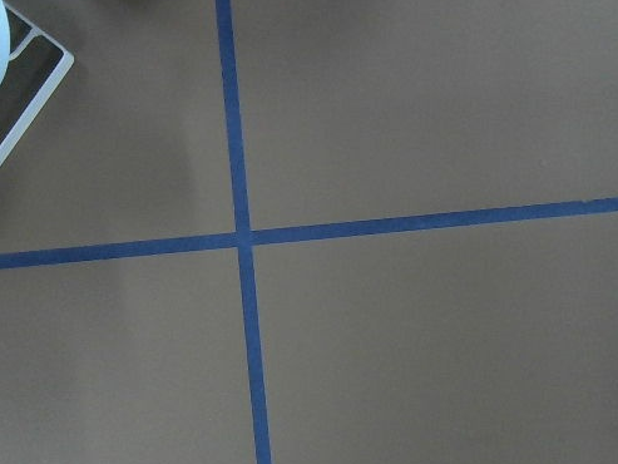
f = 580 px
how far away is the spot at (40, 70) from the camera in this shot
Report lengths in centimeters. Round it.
38cm.
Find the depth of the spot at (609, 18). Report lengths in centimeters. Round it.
40cm.
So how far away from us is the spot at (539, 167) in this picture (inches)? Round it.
16in.
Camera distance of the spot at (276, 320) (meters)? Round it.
0.39m.
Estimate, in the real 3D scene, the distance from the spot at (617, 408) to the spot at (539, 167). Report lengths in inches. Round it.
7in.
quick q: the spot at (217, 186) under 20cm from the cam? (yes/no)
No.
